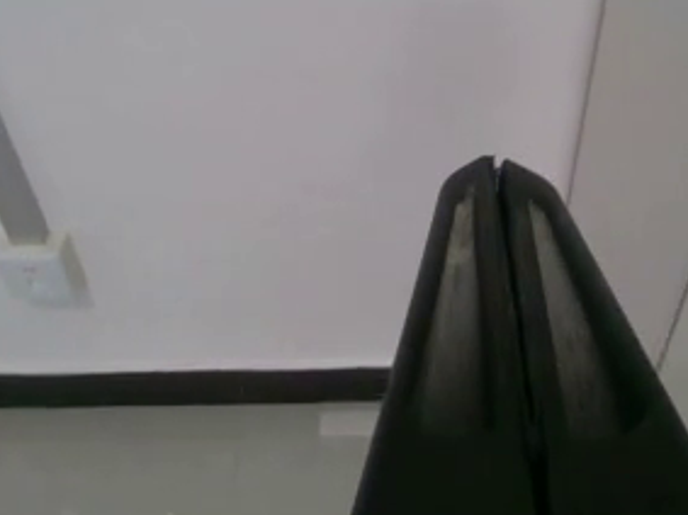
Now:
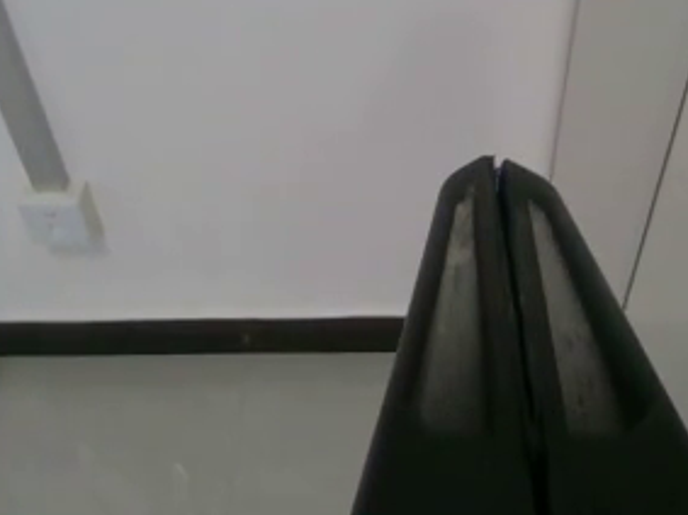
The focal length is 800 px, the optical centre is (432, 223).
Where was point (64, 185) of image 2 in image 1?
[43, 238]
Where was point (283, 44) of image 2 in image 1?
[276, 92]
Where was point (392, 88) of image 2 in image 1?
[394, 137]
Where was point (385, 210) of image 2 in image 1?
[387, 261]
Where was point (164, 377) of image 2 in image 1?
[153, 432]
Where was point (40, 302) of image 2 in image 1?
[21, 354]
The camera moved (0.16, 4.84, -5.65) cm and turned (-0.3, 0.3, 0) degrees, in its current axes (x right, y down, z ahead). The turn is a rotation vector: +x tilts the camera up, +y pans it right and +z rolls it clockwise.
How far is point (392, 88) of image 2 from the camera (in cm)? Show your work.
Same point in image 1: (394, 137)
Lens distortion: small
With the camera's turn undone = (394, 137) rotated by (0.3, -0.3, 0) degrees = (390, 133)
Shift in y = 133 - 88 = 45 px
Pixels from centre = 133 - 223 = -90 px
Depth = (focal length · move down - pixels from centre · move ahead) / shift = (800 · 4.84 - (-90) · (-5.65)) / 45 = (3872 - 508.5) / 45 = 3363.5 / 45 = 74.7 cm
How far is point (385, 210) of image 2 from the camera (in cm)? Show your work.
Same point in image 1: (387, 261)
Lens distortion: small
With the camera's turn undone = (387, 261) rotated by (0.3, -0.3, 0) degrees = (383, 257)
Shift in y = 257 - 210 = 47 px
Pixels from centre = 257 - 223 = 34 px
Depth = (focal length · move down - pixels from centre · move ahead) / shift = (800 · 4.84 - 34 · (-5.65)) / 47 = (3872 - (-192.1)) / 47 = 4064.1 / 47 = 86.5 cm
